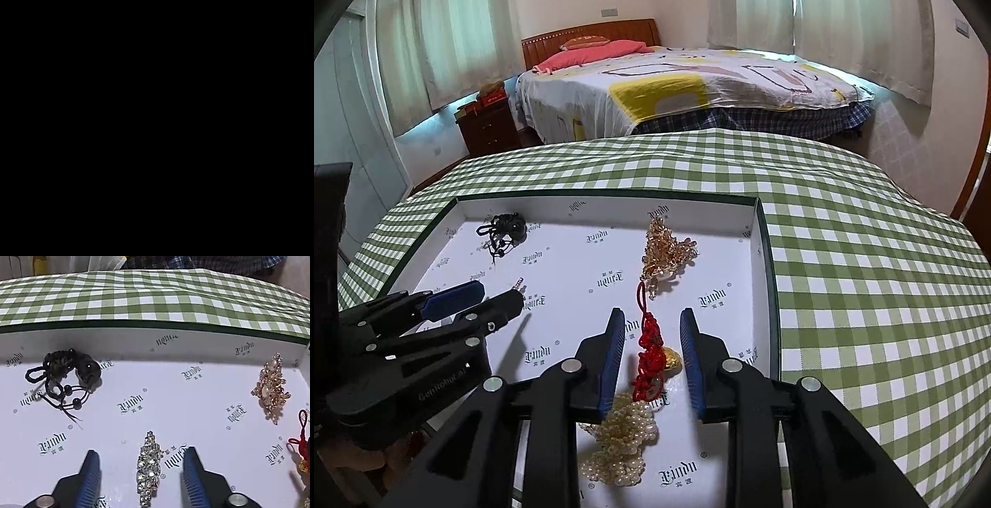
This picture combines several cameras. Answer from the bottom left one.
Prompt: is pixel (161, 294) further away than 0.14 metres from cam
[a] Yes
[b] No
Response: [a]

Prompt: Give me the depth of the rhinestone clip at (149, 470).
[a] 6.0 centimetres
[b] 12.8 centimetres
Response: [b]

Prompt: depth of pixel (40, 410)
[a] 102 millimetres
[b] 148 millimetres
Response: [b]

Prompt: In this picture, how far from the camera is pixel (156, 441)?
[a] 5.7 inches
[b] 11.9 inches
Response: [a]

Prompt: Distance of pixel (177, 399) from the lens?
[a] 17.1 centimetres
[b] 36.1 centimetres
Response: [a]

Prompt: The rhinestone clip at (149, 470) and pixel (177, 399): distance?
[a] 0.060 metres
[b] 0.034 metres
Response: [a]

